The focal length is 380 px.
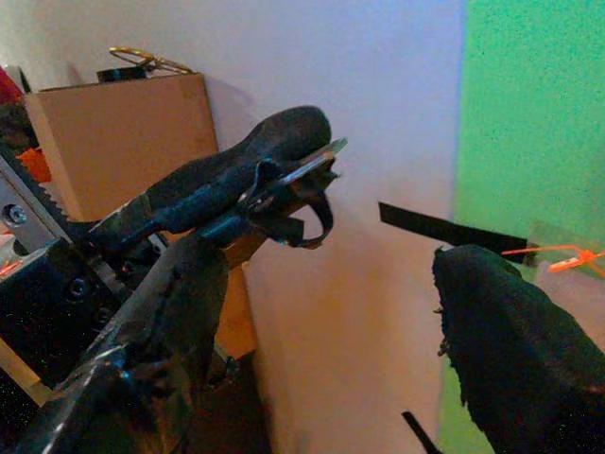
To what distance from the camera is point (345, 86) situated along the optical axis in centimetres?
32.3

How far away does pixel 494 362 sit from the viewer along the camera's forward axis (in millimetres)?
72

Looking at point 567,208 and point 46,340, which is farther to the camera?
point 567,208

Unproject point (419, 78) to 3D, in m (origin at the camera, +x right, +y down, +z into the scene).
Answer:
(0.083, -0.101, 0.268)

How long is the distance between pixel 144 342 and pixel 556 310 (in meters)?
0.074

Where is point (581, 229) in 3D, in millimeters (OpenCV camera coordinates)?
(159, 5, 215)

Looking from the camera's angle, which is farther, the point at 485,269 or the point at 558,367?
the point at 485,269

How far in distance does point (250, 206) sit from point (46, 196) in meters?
0.064

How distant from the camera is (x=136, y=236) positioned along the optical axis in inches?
4.45

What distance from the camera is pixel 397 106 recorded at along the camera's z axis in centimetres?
28.9

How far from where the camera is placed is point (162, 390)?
62 mm

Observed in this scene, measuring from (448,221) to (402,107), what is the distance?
0.092 meters

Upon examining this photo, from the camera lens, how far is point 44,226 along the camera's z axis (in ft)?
0.363

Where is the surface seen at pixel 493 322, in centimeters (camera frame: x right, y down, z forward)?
(3.8, 2.0, 7.4)

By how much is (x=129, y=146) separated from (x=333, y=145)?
39.1 cm

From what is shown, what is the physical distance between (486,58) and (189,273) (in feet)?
0.752

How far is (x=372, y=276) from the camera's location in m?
0.366

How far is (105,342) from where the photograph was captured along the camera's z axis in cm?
6.2

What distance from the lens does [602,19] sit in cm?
18.5

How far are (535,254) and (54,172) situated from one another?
483mm

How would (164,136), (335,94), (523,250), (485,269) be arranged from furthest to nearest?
(164,136) → (335,94) → (523,250) → (485,269)

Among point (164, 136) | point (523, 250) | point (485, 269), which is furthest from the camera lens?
point (164, 136)

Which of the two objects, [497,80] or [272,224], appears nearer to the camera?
[272,224]
